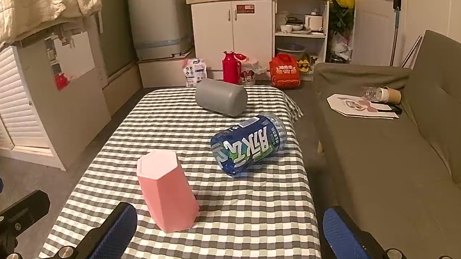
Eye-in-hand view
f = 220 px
Prompt: Please tell me how long the grey cup is. No need to be exact.
Response: 12 cm.

Prompt: Any idea how wide the grey cup is? No need to be exact.
Response: 7 cm.

Prompt: Next, the distance between the blue can seen at (250,143) and the grey sofa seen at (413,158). No need to be exact.
Response: 72 cm.

